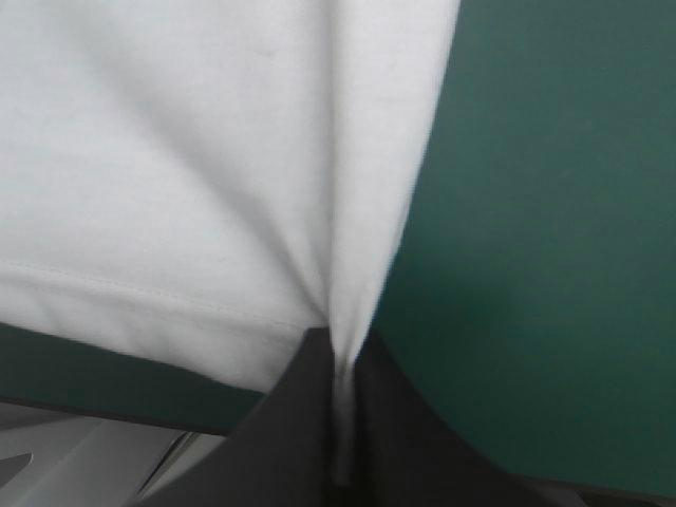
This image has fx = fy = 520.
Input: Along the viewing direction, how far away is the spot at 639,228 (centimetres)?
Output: 16.1
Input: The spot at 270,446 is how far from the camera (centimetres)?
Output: 7.3
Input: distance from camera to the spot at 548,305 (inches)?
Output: 6.5
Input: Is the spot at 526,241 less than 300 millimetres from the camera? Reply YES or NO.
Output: YES
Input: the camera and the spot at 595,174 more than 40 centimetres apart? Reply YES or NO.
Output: NO
